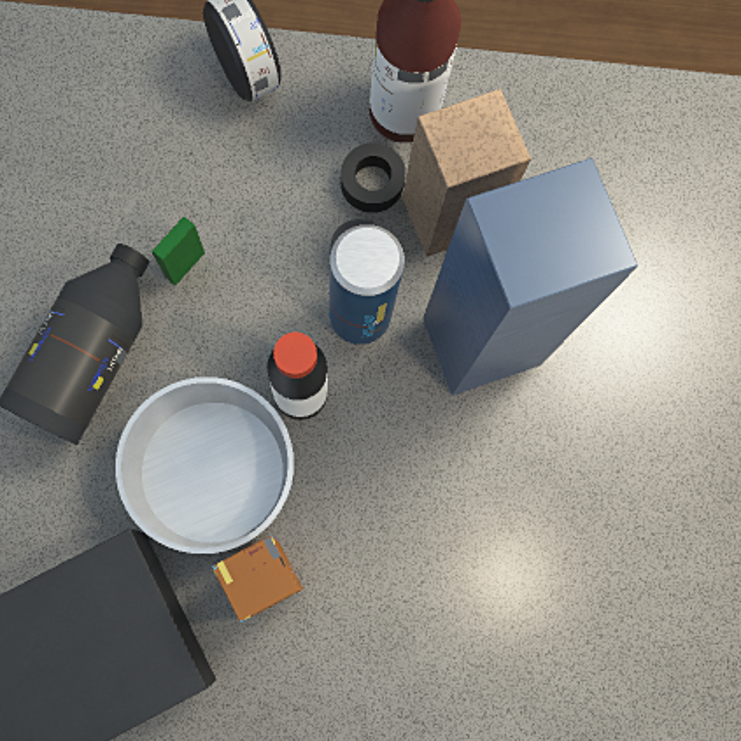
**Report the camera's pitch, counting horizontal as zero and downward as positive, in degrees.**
~75°

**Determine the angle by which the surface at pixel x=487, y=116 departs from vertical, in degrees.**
~90°

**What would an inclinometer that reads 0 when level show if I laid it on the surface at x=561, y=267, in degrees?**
~0°

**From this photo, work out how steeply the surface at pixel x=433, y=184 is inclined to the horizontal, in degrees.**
~90°

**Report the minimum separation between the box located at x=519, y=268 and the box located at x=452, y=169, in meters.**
~0.05 metres

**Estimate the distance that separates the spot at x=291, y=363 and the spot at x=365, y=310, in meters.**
~0.08 metres

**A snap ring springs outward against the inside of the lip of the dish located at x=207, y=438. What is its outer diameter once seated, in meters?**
~0.13 metres

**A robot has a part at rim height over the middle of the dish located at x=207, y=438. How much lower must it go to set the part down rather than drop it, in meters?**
~0.05 metres

